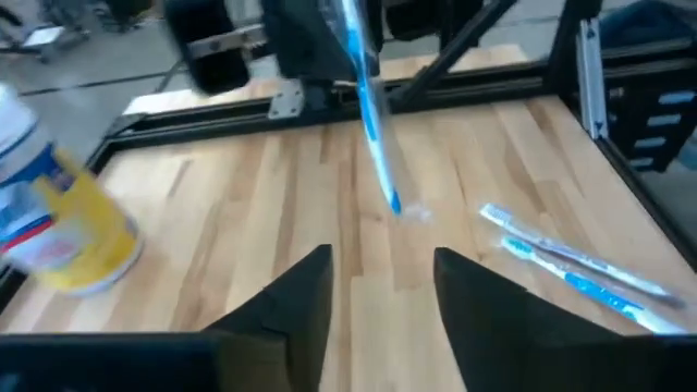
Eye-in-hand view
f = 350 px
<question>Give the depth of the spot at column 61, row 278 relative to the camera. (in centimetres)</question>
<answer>36.8 cm</answer>
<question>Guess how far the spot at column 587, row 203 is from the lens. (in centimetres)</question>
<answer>38.7 cm</answer>
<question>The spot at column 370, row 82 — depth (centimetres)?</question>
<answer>19.0 cm</answer>
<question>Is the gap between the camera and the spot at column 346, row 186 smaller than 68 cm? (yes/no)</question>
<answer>yes</answer>
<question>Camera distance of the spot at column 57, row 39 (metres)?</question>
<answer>3.114 m</answer>
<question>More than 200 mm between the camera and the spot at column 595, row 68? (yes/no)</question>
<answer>yes</answer>
